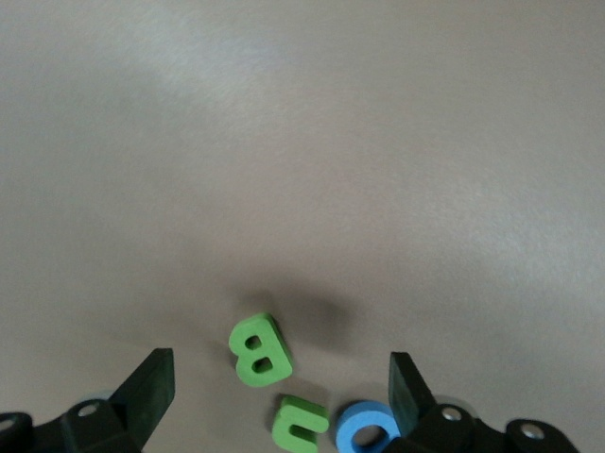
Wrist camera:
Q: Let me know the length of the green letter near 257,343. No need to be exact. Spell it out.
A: thirty-three millimetres
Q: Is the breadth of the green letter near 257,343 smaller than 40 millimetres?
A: yes
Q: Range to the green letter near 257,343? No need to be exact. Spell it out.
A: one hundred seventy-four millimetres
